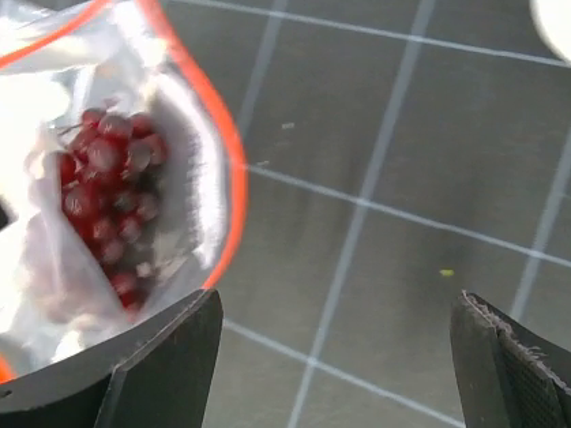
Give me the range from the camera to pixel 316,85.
The scene depth at pixel 316,85 is 361 mm.
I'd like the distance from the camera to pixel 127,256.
Looking through the camera, pixel 127,256 is about 418 mm away.
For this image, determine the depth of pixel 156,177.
The range from the camera to pixel 156,177 is 413 mm.
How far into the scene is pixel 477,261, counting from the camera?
Pixel 477,261 is at a depth of 301 mm.
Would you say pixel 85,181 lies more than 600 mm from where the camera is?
No.
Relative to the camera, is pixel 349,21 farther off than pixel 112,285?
No.
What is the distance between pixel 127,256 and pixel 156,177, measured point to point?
From pixel 127,256 to pixel 156,177 it is 64 mm.
